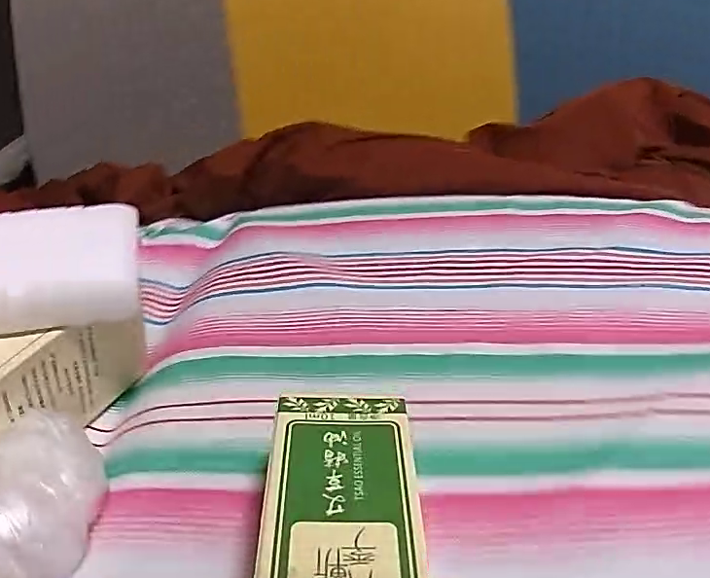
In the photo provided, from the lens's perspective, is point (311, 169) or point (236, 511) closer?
point (236, 511)

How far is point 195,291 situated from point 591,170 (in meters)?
0.294

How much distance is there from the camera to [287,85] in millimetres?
808

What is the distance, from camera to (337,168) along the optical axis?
1.152 feet

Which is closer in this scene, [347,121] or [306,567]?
[306,567]

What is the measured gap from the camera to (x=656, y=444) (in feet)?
0.551

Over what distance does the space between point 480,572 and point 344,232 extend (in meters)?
0.199

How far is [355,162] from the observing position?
0.353m

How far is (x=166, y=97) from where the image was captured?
83.3cm

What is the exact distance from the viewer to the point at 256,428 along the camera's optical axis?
19.2cm

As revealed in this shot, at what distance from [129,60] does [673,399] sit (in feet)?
2.842

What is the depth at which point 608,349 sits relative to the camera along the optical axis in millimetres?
209

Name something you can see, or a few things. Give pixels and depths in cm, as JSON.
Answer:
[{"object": "white foam block", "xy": [12, 270], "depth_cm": 17.6}, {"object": "striped tablecloth", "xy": [692, 448], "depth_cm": 16.5}, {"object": "beige box", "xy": [12, 388], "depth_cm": 16.4}]

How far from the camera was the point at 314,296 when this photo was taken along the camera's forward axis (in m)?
0.255

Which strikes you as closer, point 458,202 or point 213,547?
point 213,547

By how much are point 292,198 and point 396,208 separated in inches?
2.67

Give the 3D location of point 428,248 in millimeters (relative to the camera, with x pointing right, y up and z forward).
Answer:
(34, 20, 281)

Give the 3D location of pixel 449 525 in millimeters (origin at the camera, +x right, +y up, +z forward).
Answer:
(26, -63, 151)
